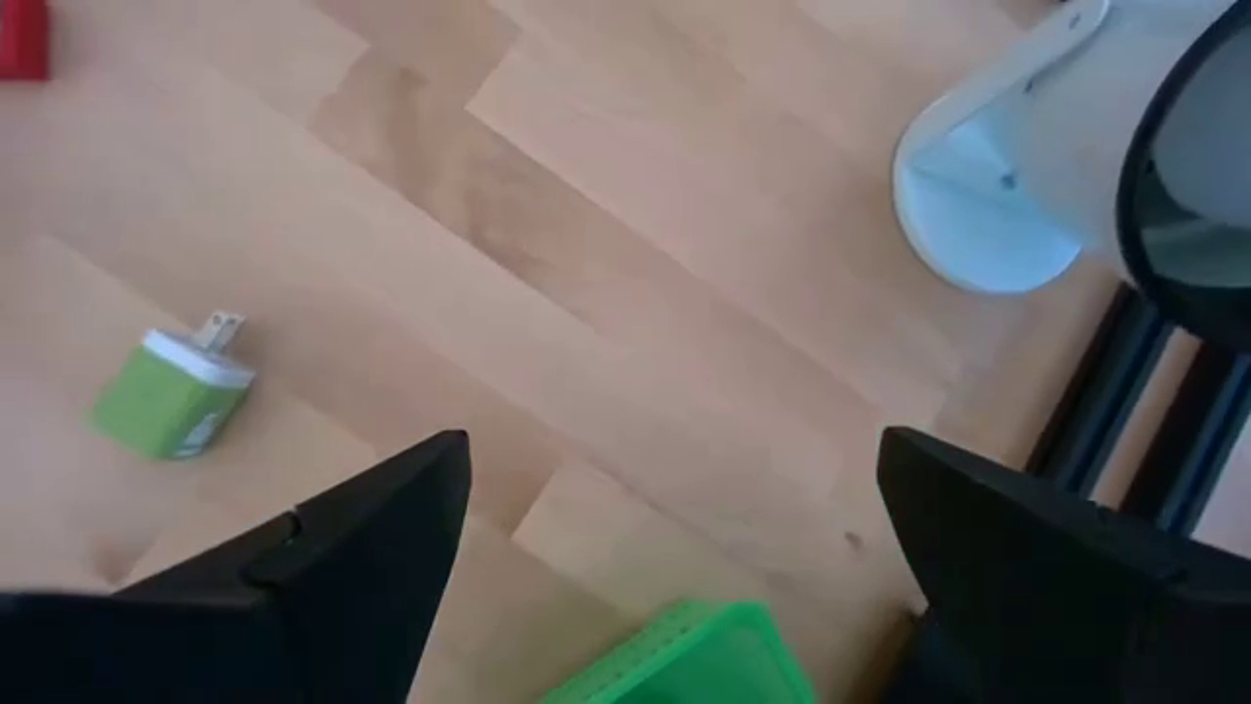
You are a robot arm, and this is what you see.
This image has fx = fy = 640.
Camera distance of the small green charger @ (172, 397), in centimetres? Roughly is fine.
22

